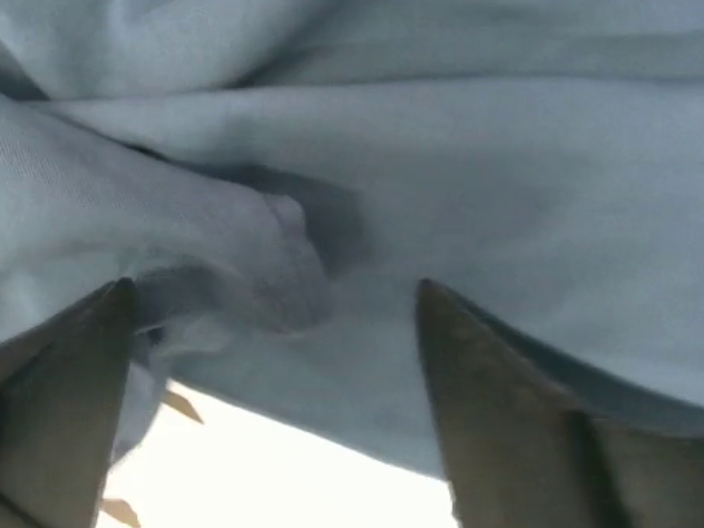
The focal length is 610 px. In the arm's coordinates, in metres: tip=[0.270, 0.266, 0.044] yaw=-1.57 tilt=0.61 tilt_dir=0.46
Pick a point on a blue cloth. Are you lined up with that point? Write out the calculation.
Blue cloth: pixel (253, 263)
Going straight down, the gripper lands at: (282, 284)
Gap right in the picture ≈ -0.007 m
Gap up in the picture ≈ 0.007 m
Picture right, in the arm's axes = (cos(yaw), sin(yaw)) = (cos(-1.57), sin(-1.57)) = (0.001, -1.000)
Picture up, in the arm's axes = (-sin(yaw), cos(yaw)) = (1.000, 0.001)
Move = gap right * picture right + gap up * picture up = -0.007 * (0.001, -1.000) + 0.007 * (1.000, 0.001) = (0.007, 0.007) m
New position = tip + move = (0.270, 0.266) + (0.007, 0.007) = (0.277, 0.273) m
Length of the move = sqrt(0.007^2 + 0.007^2) = 0.010 m
Lined up (within 0.02 m)? 0.010 < 0.02, so yes
